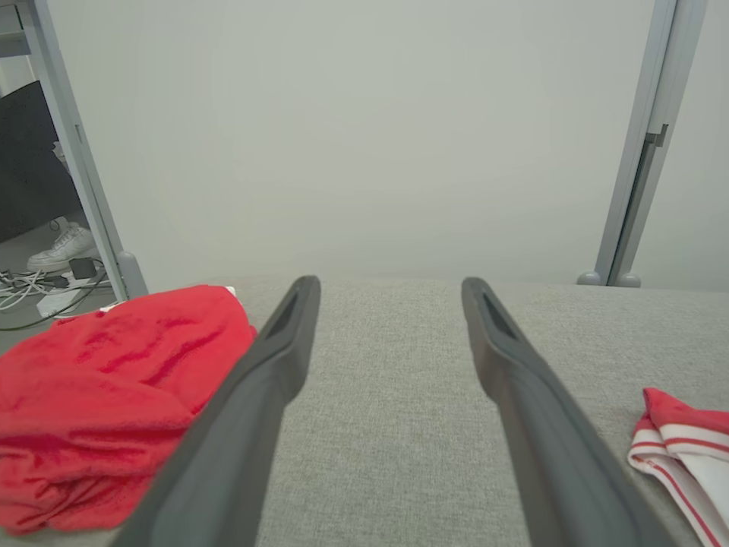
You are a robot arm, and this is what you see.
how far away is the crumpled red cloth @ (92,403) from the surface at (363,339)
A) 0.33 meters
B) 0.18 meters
B) 0.18 meters

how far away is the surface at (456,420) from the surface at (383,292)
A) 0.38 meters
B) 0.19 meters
B) 0.19 meters

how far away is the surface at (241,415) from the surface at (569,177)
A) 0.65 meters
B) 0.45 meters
A) 0.65 meters

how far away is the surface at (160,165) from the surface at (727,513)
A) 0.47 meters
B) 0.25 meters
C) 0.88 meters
C) 0.88 meters

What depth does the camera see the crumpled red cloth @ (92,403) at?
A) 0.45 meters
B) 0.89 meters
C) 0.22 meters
C) 0.22 meters

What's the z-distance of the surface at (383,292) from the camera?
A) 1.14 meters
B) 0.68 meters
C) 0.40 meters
C) 0.40 meters

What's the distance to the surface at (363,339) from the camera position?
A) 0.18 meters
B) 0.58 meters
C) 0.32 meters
C) 0.32 meters

